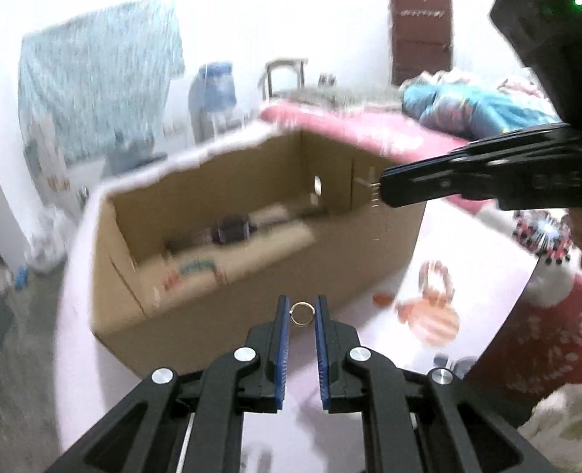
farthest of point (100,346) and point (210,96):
point (210,96)
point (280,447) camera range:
155 mm
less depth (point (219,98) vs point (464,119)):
point (464,119)
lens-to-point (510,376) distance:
159 mm
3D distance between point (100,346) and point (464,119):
856 mm
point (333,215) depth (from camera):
380 mm
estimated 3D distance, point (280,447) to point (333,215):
304 mm
